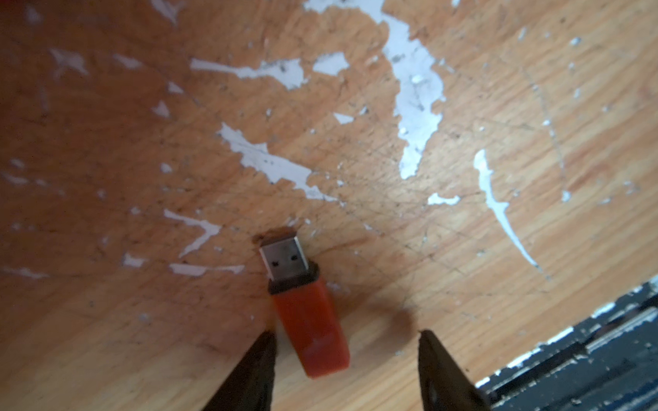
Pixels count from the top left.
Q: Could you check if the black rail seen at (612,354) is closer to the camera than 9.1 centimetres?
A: nope
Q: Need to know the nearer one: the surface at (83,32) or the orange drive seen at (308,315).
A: I'd say the surface at (83,32).
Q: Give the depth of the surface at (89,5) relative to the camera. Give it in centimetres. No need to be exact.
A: Looks like 6 centimetres.
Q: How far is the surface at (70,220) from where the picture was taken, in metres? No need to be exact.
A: Depth: 0.08 metres.
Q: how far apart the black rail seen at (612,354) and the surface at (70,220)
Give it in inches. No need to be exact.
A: 9 inches or so.
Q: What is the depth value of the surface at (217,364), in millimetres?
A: I'd say 100 millimetres.
